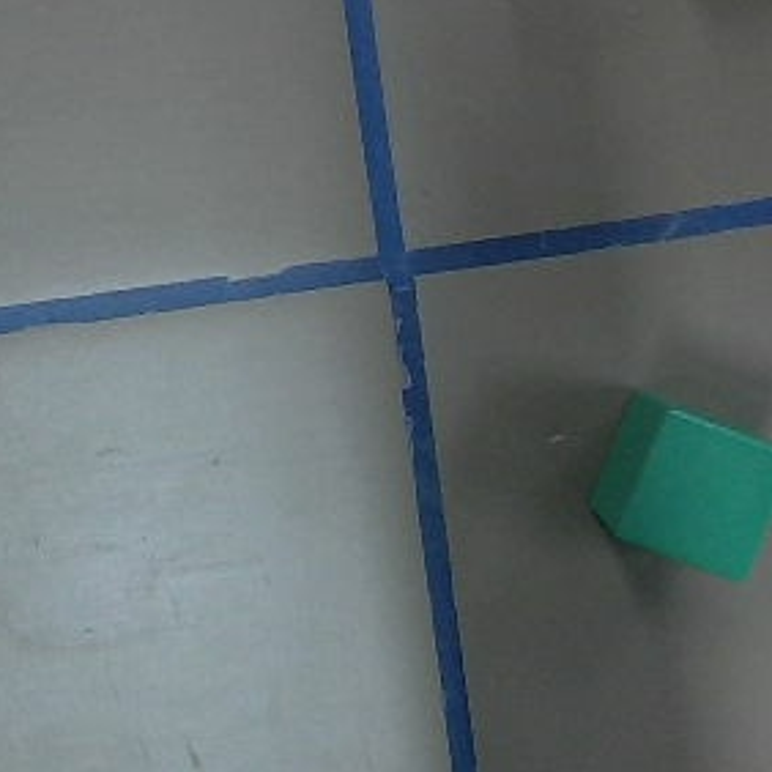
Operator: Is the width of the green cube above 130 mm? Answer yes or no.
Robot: no
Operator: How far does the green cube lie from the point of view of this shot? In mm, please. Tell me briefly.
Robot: Approximately 443 mm.
